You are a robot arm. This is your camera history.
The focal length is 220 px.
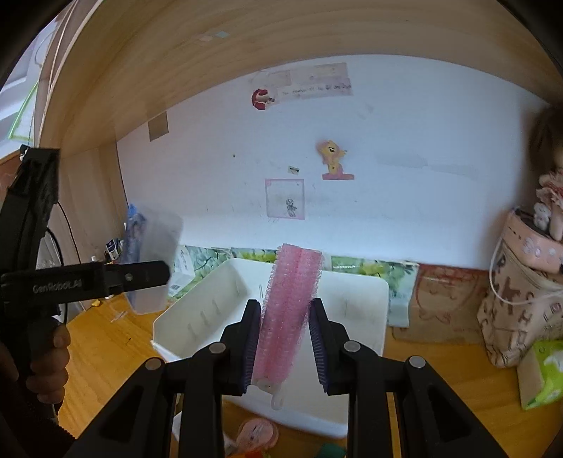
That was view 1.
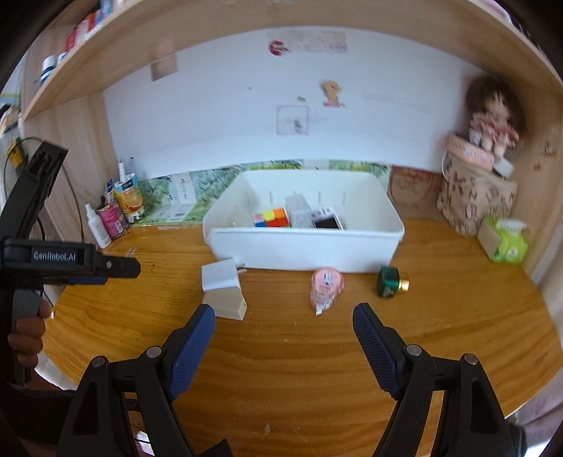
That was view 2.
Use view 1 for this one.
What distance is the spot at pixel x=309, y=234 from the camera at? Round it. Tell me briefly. Around 0.37 meters.
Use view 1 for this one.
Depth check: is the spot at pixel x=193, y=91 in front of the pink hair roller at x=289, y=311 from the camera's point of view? no
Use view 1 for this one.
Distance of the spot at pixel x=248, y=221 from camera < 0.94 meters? yes
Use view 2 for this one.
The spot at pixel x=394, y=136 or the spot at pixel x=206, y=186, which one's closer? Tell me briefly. The spot at pixel x=394, y=136 is closest.
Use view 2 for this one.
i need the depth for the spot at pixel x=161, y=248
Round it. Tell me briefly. It's roughly 0.41 meters from the lens.
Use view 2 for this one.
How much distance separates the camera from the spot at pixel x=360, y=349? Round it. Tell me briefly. 0.23 meters, roughly.
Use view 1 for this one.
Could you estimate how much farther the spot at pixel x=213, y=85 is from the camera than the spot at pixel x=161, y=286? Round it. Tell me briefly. The spot at pixel x=213, y=85 is farther by 0.18 meters.
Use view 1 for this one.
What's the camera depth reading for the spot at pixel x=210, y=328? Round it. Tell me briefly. It's about 0.36 meters away.
